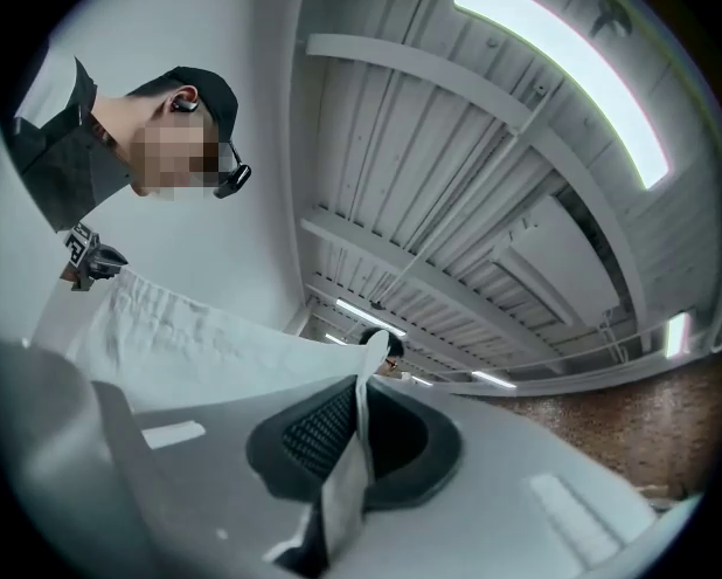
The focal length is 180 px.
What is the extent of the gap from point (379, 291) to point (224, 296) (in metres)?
2.585

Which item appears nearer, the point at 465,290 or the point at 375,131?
the point at 375,131

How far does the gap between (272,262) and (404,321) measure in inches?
117.52

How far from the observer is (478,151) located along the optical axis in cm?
103.4

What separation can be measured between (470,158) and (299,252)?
97.03 inches

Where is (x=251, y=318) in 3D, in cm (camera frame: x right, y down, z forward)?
(-169.4, 45.8, 244.7)

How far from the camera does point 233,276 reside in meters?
1.610

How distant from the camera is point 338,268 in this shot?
3384 mm

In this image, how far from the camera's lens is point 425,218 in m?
1.766

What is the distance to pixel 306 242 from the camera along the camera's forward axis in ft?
8.794

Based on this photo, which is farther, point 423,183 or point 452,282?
point 452,282

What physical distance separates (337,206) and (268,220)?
0.878 meters

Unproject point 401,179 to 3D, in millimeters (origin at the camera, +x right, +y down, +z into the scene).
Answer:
(398, -1075, 1534)

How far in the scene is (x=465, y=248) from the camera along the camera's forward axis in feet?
6.029

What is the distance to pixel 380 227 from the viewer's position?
2132 mm

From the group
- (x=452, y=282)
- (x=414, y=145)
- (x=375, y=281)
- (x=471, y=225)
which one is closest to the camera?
(x=414, y=145)

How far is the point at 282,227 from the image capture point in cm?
204.1

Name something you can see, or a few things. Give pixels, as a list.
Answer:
- cloth (207, 342)
